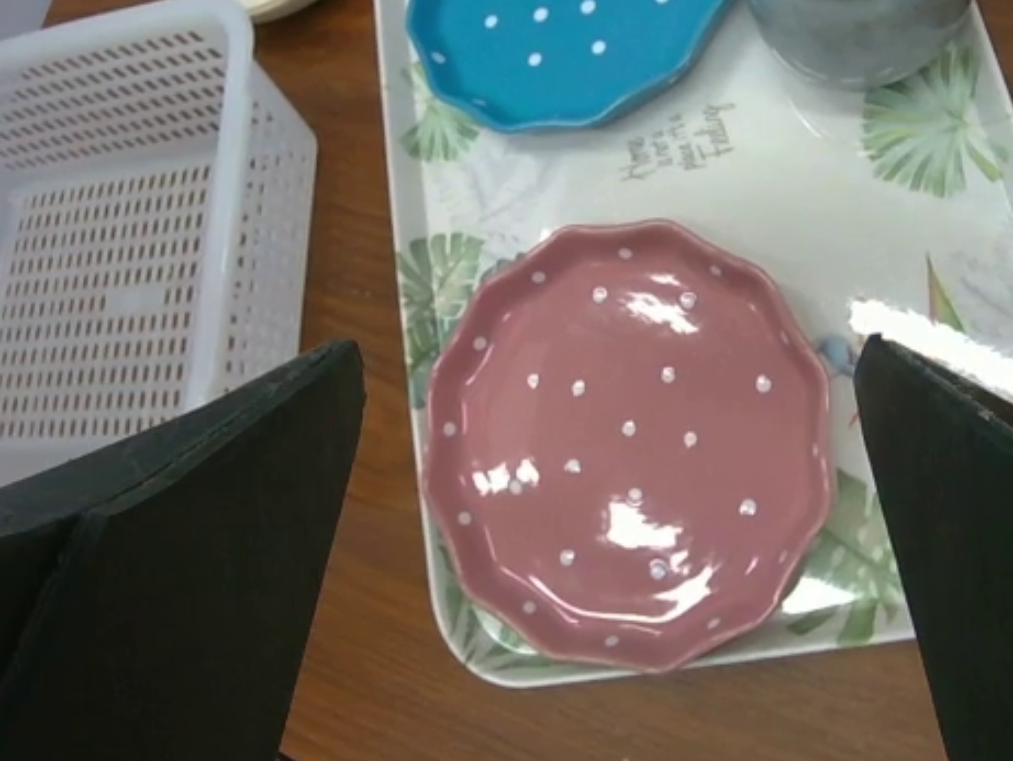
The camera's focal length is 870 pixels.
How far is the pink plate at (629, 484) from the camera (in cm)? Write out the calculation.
True size ~ 19.1 cm
Edge pixels: (628, 225), (628, 665)
Size in pixels = 665 - 225 = 440 px
Depth = focal length * true size / size in pixels = 870 * 19.1 / 440 = 37.8 cm
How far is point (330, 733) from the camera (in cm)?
43.0
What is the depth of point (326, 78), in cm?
53.7
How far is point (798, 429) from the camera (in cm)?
36.6
